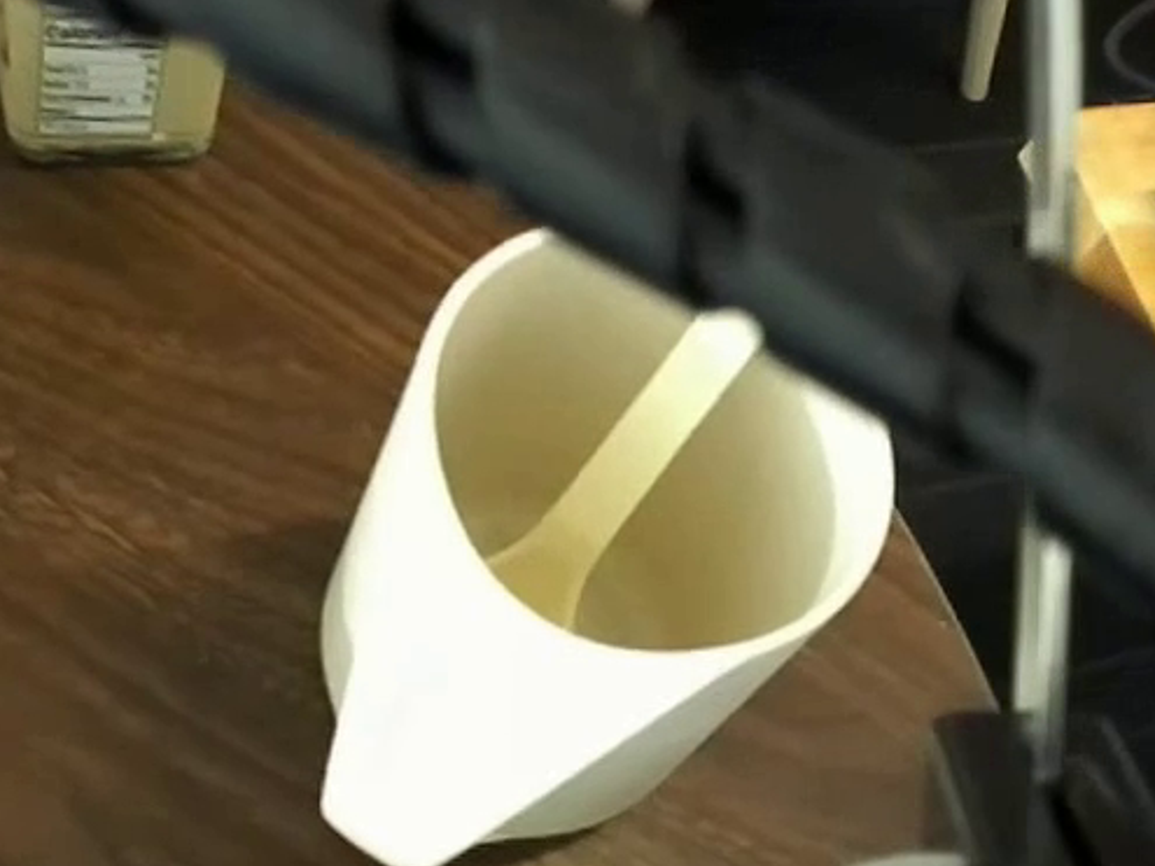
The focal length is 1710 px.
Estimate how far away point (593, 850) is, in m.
0.35
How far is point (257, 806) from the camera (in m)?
0.33
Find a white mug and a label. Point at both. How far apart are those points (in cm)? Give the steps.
White mug: pixel (519, 724), depth: about 25.7 cm
Label: pixel (94, 117), depth: about 35.6 cm
Gap in the image plane: about 15.7 cm
Depth gap = 35.6 - 25.7 = 9.9 cm
Distance = sqrt(gap in the image plane^2 + depth gap^2) = sqrt(15.7^2 + 9.9^2) = 18.6 cm
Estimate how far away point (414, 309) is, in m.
0.39
